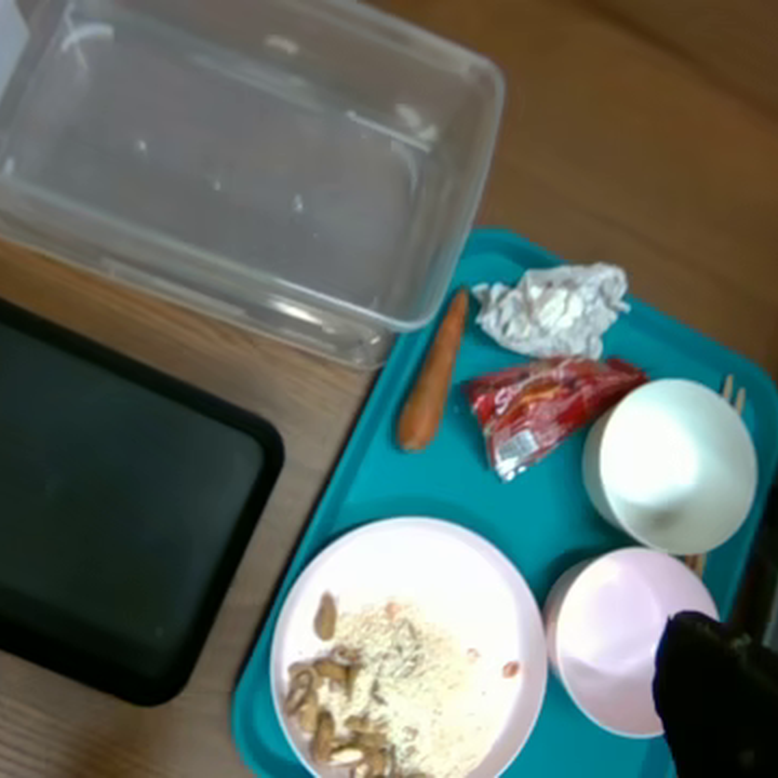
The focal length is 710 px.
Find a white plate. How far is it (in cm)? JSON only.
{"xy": [416, 560], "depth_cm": 47.8}
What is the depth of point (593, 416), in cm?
50.9
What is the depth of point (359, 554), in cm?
47.2
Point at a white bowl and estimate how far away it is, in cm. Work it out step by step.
Position in the image: (671, 463)
Edge pixels: (614, 408), (736, 531)
Apparent size = √((736 - 614)² + (531 - 408)²) = 173 px
Physical size ≈ 11.6 cm
Depth = focal length · physical size / apparent size = 710 · 11.6 / 173 = 47.6 cm
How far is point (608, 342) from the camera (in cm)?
53.4
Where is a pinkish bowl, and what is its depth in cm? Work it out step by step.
Position in the image: (616, 597)
Edge pixels: (583, 711), (659, 551)
Apparent size = √((659 - 583)² + (711 - 551)²) = 177 px
Physical size ≈ 12.0 cm
Depth = focal length · physical size / apparent size = 710 · 12.0 / 177 = 48.1 cm
